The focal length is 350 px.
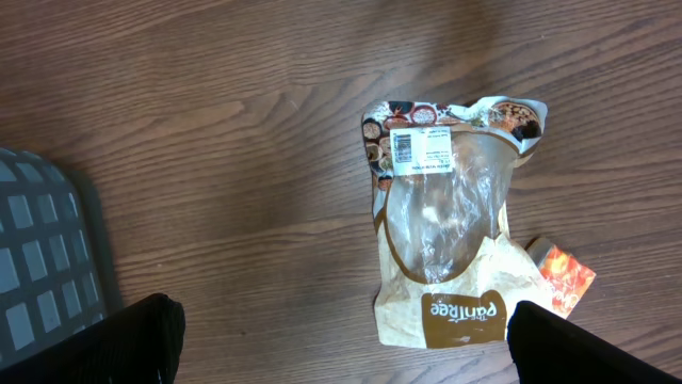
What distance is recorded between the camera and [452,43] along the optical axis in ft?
1.016

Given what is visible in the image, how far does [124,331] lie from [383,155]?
0.247 meters

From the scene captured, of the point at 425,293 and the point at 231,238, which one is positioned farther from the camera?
the point at 231,238

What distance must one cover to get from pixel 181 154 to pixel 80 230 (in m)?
0.102

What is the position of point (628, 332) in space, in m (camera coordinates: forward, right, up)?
(0.326, 0.272, -0.133)

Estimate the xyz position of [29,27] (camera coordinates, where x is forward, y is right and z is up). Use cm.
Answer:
(31.7, -28.9, 15.3)

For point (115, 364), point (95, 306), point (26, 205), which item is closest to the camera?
point (115, 364)

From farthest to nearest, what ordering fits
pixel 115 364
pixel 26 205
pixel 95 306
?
pixel 95 306 > pixel 26 205 > pixel 115 364

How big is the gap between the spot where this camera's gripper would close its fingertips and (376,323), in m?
0.255

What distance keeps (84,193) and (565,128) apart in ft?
1.447

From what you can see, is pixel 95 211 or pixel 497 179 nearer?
pixel 497 179

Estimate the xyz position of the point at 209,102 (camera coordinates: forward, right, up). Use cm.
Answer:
(31.8, -12.3, 8.3)

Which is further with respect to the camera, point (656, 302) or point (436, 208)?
point (656, 302)

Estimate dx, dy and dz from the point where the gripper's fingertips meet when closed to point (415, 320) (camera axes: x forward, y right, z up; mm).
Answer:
(203, 64, -76)

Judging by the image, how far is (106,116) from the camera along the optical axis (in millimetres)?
322

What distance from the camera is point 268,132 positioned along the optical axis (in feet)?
1.048

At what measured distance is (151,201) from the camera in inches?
12.87

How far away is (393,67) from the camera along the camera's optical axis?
312 millimetres

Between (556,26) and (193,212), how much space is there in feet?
1.225

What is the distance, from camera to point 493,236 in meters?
0.288

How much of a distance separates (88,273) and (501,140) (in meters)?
0.351

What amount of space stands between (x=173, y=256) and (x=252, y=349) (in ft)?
0.387

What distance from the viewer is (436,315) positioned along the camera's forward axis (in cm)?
28.7

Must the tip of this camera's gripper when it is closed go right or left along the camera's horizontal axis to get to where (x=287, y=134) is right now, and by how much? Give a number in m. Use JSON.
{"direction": "left", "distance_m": 0.050}

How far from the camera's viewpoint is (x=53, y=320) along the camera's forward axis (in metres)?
0.235

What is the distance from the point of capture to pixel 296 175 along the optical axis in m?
0.322

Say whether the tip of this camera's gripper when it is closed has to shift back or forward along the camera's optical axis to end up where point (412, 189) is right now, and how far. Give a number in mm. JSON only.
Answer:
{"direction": "forward", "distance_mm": 198}
